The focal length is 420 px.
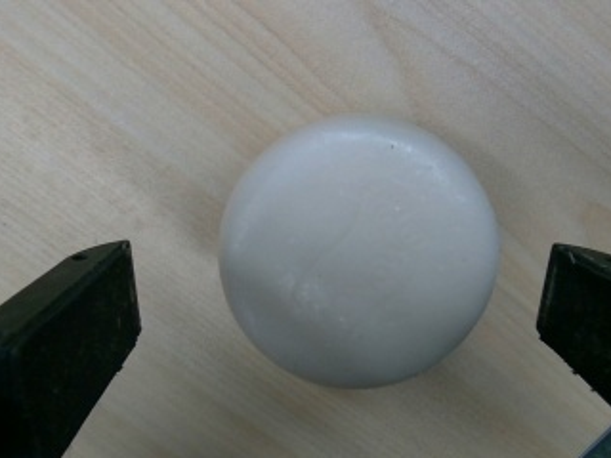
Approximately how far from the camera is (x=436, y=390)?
0.136 metres

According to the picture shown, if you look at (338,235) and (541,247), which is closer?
(338,235)

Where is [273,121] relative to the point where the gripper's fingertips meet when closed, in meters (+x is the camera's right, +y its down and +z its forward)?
(-0.017, -0.038, 0.010)

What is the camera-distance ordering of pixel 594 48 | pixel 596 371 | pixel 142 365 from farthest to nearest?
pixel 142 365 → pixel 594 48 → pixel 596 371

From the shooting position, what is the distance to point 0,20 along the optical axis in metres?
0.118

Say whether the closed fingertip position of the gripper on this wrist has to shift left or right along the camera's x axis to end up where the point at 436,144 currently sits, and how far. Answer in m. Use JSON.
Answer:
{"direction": "right", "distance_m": 0.022}

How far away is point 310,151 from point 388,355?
0.161ft

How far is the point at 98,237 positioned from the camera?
13.0cm

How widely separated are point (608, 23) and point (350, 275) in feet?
0.338

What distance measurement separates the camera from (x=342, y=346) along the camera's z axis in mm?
94

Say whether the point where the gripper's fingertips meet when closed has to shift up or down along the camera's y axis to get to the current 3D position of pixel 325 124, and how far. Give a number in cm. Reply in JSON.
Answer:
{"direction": "up", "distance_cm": 3.0}

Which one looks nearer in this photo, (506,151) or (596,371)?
(596,371)

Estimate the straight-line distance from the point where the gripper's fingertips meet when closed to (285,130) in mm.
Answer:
39

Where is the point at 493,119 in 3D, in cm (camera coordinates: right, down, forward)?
(5.5, -3.2, 12.1)

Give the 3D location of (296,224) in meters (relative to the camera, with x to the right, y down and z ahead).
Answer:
(-0.002, -0.001, 0.091)

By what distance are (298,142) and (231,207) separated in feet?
0.071

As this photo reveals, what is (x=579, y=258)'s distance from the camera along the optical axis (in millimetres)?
79

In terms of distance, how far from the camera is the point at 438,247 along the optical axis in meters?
0.091

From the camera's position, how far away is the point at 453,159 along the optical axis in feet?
0.303

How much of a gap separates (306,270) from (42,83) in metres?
0.098

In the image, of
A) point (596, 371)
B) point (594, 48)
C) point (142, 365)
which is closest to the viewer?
point (596, 371)

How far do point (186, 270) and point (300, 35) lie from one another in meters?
0.078

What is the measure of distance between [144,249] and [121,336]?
5.1cm

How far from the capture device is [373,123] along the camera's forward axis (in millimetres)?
93

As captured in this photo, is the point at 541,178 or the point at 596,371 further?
the point at 541,178

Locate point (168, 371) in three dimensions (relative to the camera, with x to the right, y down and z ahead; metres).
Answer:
(-0.046, 0.047, 0.138)

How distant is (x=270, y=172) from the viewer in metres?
0.093
